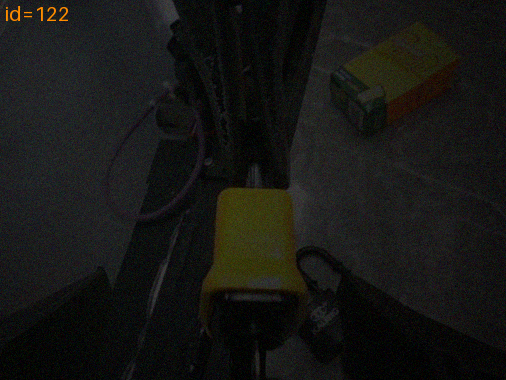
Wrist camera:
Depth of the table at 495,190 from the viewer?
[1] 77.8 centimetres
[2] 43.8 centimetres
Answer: [2] 43.8 centimetres
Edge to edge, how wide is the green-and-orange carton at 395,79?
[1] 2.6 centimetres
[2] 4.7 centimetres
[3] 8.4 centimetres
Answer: [3] 8.4 centimetres
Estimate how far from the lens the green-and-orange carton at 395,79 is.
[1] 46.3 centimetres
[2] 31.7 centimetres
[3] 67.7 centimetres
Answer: [1] 46.3 centimetres
